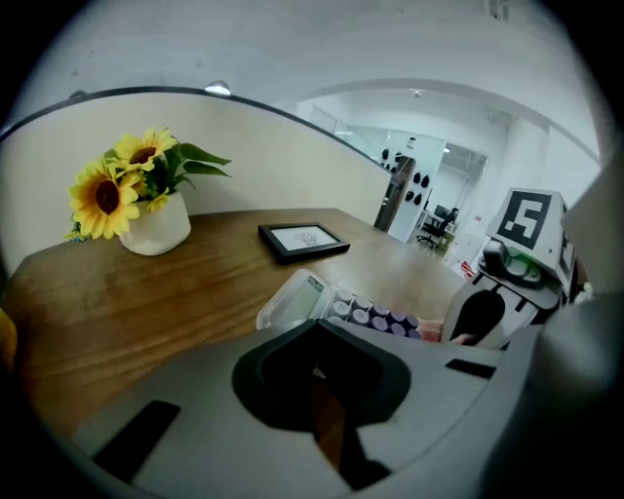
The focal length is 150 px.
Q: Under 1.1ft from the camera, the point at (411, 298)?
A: Yes.
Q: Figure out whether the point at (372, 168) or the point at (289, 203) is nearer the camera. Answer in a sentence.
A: Between the point at (372, 168) and the point at (289, 203), the nearer to the camera turns out to be the point at (289, 203).
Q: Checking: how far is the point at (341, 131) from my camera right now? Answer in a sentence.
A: In camera coordinates, the point at (341, 131) has a depth of 11.0ft.
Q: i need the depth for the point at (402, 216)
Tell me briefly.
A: Measured from the camera, the point at (402, 216) is 9.9ft away.
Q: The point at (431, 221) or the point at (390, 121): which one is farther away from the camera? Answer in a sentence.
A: Measured from the camera, the farther of the point at (431, 221) and the point at (390, 121) is the point at (431, 221).
